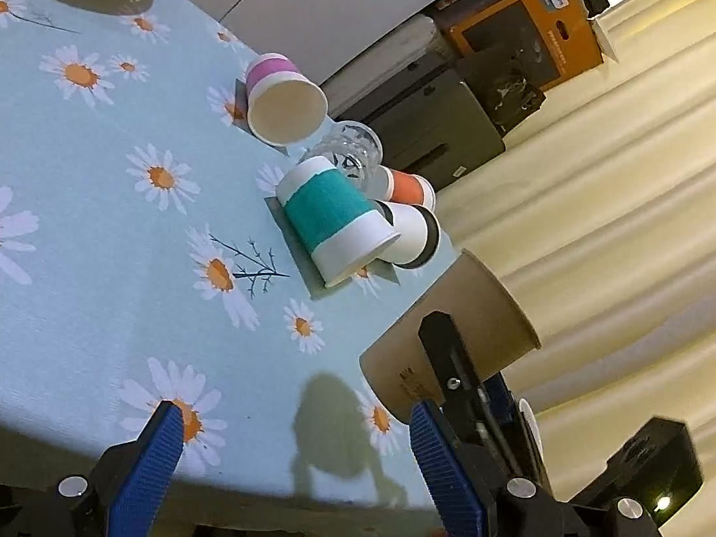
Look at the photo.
Width-wise, the teal-banded cup @ (343, 231) comes in at 60 millimetres.
Comparing how far the daisy-print cloth and the pink-topped cup @ (285, 104) are from the camera, the farther is the pink-topped cup.
